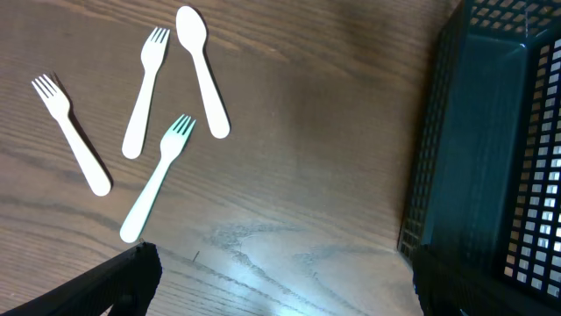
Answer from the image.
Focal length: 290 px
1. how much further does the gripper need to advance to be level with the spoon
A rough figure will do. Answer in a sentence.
It's 0.30 m.
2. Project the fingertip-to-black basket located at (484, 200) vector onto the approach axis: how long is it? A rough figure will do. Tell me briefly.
Around 0.19 m to go.
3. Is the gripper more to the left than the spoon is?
No
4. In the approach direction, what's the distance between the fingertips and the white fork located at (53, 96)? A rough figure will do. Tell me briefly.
Estimated 0.27 m.
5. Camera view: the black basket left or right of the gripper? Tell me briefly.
My answer: right.
